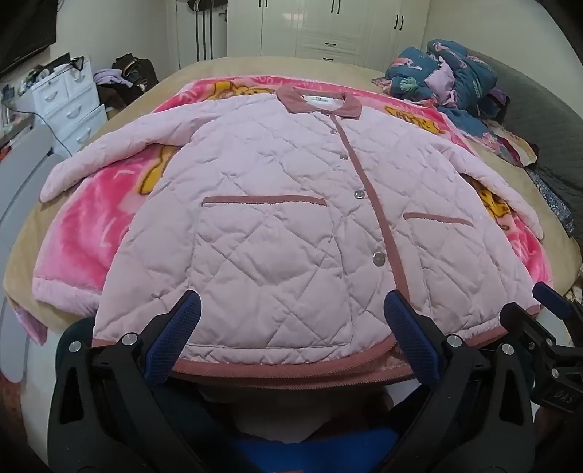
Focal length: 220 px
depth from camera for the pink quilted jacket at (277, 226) That's 22.8 centimeters.
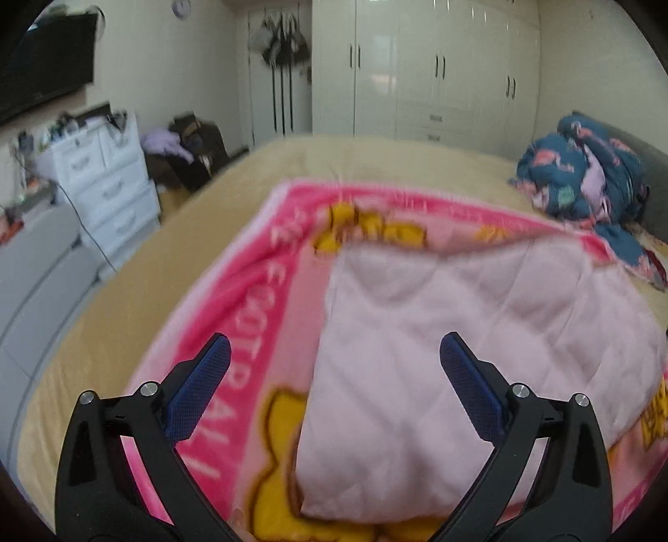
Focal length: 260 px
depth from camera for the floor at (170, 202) That's 122.2 centimeters.
